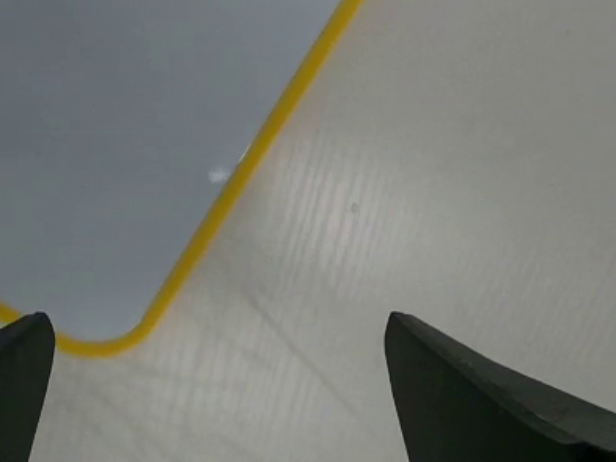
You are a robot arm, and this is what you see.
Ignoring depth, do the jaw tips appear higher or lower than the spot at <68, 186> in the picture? In the picture, the jaw tips appear lower than the spot at <68, 186>.
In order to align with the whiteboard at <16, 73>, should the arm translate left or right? That's left.
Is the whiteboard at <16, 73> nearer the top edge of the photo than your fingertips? Yes.
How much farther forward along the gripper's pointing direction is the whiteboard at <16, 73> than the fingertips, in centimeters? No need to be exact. That'd be 9 cm.
